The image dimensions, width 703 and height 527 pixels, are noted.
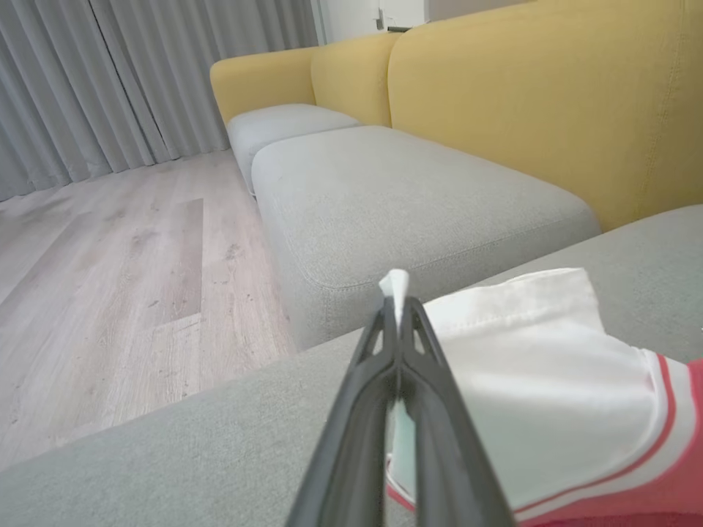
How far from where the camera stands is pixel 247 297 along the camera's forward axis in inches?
44.82

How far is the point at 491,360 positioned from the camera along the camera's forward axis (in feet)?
0.350

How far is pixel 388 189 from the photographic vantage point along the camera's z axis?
0.702 meters

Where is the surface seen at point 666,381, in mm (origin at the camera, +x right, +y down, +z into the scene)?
(113, 43, 111)

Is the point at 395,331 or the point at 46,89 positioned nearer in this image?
the point at 395,331

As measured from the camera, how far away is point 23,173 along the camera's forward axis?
292.5 cm

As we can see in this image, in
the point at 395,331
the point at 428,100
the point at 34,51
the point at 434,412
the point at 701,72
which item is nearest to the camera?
the point at 434,412

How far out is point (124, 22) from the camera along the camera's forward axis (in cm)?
274.1

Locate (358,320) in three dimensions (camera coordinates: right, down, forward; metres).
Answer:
(0.011, 0.079, 0.500)

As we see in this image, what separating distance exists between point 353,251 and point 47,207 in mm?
2794

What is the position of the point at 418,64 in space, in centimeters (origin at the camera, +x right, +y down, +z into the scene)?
(22.3, -65.9, 118.3)

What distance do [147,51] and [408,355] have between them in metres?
3.541

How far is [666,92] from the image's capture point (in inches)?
20.06

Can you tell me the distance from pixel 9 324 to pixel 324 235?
4.190ft

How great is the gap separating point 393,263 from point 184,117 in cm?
317.4

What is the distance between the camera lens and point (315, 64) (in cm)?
226.0

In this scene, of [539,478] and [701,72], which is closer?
[539,478]

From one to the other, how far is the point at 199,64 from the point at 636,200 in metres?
3.271

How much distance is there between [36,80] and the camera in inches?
107.89

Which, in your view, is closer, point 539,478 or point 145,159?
point 539,478

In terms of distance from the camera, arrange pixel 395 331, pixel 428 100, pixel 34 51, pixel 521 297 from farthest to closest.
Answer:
pixel 34 51, pixel 428 100, pixel 521 297, pixel 395 331

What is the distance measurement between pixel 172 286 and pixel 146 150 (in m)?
2.338

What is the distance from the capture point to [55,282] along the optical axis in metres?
1.472
